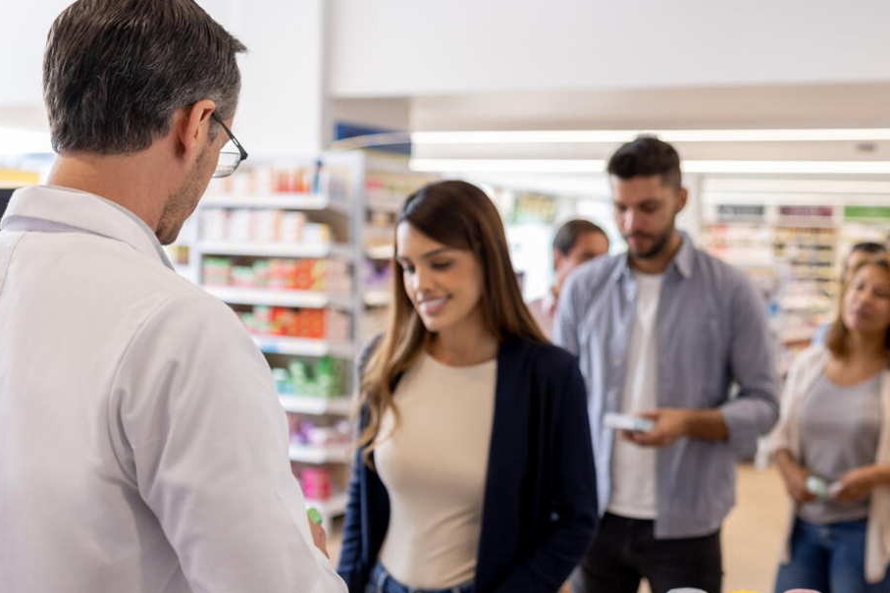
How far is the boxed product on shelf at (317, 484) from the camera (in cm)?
622.7
